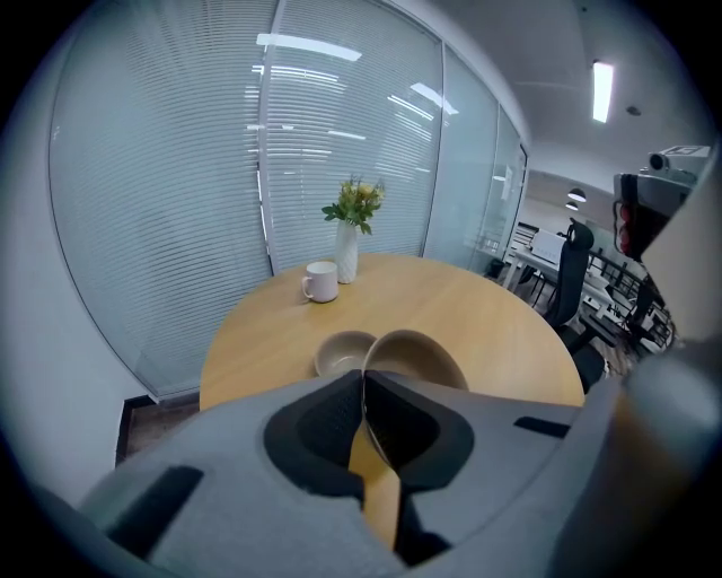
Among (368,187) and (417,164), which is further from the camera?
(417,164)

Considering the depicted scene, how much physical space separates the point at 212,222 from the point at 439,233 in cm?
149.1

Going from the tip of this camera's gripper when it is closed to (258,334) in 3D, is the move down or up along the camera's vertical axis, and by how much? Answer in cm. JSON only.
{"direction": "down", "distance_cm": 5.3}

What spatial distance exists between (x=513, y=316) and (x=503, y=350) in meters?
0.189

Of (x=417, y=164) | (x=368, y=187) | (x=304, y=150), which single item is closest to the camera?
(x=368, y=187)

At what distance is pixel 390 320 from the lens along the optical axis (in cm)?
41.1

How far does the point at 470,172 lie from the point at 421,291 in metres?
1.463

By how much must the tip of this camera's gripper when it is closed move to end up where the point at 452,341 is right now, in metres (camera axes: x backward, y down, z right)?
(-0.238, 0.069, 0.202)

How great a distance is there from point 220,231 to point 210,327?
0.497 m

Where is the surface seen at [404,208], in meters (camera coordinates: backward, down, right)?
(-1.024, -0.513, 0.286)

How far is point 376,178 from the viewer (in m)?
0.833

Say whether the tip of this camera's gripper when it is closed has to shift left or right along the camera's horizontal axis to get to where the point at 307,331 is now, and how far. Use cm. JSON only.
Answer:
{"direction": "left", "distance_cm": 12.6}

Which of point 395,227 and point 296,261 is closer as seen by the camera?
point 296,261

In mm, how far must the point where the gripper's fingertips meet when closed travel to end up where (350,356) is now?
202

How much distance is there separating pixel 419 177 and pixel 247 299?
1160 millimetres

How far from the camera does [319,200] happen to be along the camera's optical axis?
749 mm

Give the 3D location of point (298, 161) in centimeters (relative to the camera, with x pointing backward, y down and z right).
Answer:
(-61.5, -54.4, -26.8)

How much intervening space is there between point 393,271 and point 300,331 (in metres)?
0.441

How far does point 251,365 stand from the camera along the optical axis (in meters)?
0.273

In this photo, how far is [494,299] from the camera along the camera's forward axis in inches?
19.87

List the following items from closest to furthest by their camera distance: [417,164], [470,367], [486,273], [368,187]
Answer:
1. [470,367]
2. [368,187]
3. [417,164]
4. [486,273]

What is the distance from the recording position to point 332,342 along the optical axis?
0.284 meters

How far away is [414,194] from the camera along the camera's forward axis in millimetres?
1012

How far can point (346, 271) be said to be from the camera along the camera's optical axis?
542mm

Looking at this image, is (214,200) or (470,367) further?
(214,200)

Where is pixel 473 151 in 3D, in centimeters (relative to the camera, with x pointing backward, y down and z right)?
(-108.9, -119.1, 99.0)

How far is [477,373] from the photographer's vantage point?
10.67 inches
